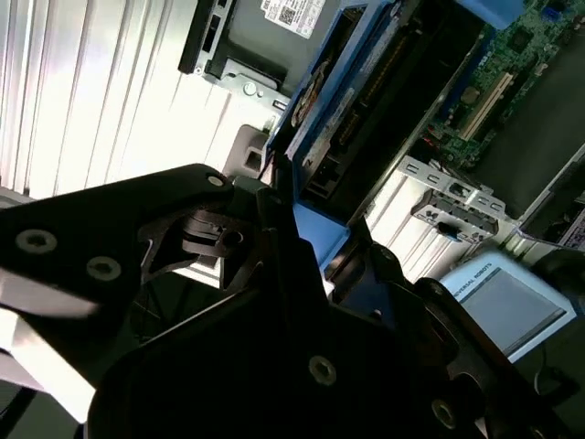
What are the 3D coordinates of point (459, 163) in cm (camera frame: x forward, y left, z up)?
(47.4, -22.2, 7.2)

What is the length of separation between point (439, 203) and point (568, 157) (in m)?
0.115

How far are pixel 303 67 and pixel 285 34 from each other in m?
0.028

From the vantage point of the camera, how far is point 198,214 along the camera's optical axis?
0.102 m

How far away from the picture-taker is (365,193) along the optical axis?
0.133 m

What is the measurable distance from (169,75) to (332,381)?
0.455 m

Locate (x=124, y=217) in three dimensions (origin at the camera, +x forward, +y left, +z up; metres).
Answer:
(0.079, 0.037, 0.000)

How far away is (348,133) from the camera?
0.417ft

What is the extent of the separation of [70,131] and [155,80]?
0.138 metres

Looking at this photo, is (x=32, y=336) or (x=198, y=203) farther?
(x=198, y=203)

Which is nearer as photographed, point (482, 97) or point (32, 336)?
point (32, 336)

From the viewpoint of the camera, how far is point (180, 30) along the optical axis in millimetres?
417

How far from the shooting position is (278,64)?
28.7 cm

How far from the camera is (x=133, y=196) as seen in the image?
0.086 metres

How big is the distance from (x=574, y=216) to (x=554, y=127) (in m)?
0.232

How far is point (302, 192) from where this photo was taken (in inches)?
5.35

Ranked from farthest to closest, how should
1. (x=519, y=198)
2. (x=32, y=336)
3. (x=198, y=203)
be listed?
(x=519, y=198) > (x=198, y=203) > (x=32, y=336)

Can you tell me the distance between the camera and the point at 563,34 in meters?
0.397

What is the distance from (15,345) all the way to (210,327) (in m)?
0.035

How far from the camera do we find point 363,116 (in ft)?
0.408

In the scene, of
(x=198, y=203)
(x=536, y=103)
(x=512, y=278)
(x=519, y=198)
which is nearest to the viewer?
(x=198, y=203)

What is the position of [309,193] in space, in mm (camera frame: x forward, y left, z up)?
(136, -7, 9)

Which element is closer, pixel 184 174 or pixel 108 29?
pixel 184 174
